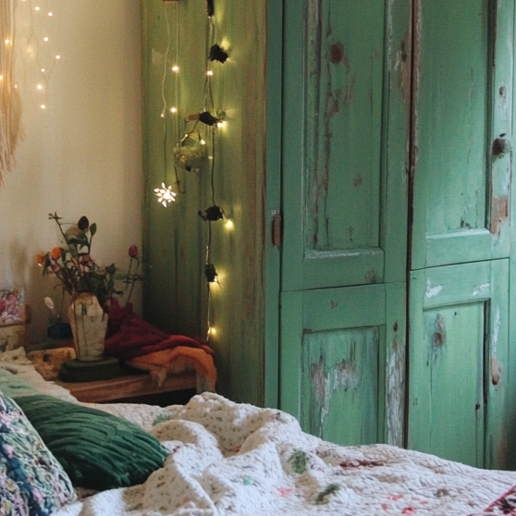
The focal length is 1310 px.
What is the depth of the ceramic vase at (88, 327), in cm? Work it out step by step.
Opposite edges: (83, 293), (93, 360)
Real size ≈ 17.1 cm
Size in pixels = √((93 - 83)² + (360 - 293)²) = 68 px
Depth = focal length · real size / size in pixels = 1310 · 17.1 / 68 = 329.4 cm
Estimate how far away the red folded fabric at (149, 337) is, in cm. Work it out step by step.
Opposite edges: (107, 312), (212, 353)
Real size ≈ 29.0 cm
Size in pixels = √((212 - 107)² + (353 - 312)²) = 113 px
Depth = focal length · real size / size in pixels = 1310 · 29.0 / 113 = 336.2 cm
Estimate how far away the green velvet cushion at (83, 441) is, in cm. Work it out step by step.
Opposite edges: (24, 413), (167, 451)
Real size ≈ 26.9 cm
Size in pixels = √((167 - 24)² + (451 - 413)²) = 148 px
Depth = focal length · real size / size in pixels = 1310 · 26.9 / 148 = 238.1 cm
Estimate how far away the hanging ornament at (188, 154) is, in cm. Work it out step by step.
Opposite edges: (190, 132), (190, 171)
Real size ≈ 10.1 cm
Size in pixels = 171 - 132 = 39 px
Depth = focal length · real size / size in pixels = 1310 · 10.1 / 39 = 339.3 cm
